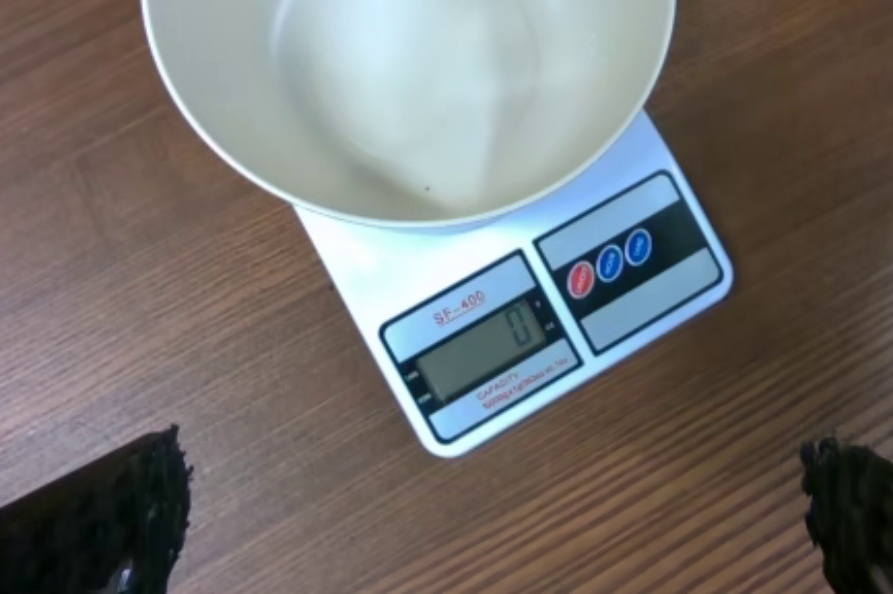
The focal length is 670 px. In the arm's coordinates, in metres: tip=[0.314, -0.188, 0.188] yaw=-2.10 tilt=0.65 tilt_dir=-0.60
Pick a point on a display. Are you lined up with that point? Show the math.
Display: at (504, 337)
Going straight down, the gripper lands at: (483, 402)
Error right in the image ≈ 0.009 m
Error up in the image ≈ 0.027 m
Image right, in the arm's axes = (cos(yaw), sin(yaw)) = (cos(-2.10), sin(-2.10)) = (-0.505, -0.863)
Image up, in the arm's axes = (-sin(yaw), cos(yaw)) = (0.863, -0.505)
Move = error right · image right + error up · image up = 0.009 · (-0.505, -0.863) + 0.027 · (0.863, -0.505) = (0.019, -0.021) m
Goal = tip + move = (0.314, -0.188) + (0.019, -0.021) = (0.333, -0.209) m
Length of the move = √(0.019² + (-0.021)²) = 0.028 m
Lined up (within 0.02 m)? 0.028 ≥ 0.02, so no
